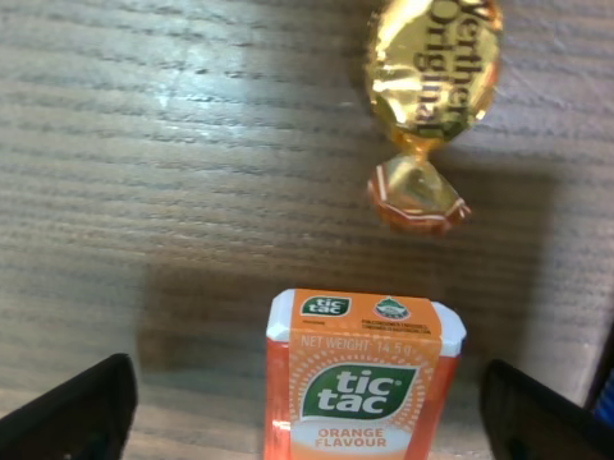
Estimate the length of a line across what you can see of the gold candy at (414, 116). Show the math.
Physical size ≈ 1.8 cm
Edges: (375, 116), (484, 116)
Size in the image = 484 - 375 = 109 px
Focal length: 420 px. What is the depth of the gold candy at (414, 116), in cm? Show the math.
Depth = focal length * physical size / size in the image = 420 * 1.8 / 109 = 6.9 cm
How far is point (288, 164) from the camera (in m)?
0.080
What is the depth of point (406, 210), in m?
0.077
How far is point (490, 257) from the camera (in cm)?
8.8
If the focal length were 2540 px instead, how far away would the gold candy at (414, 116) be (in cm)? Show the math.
Depth = focal length * physical size / size in the image = 2540 * 1.8 / 109 = 41.9 cm
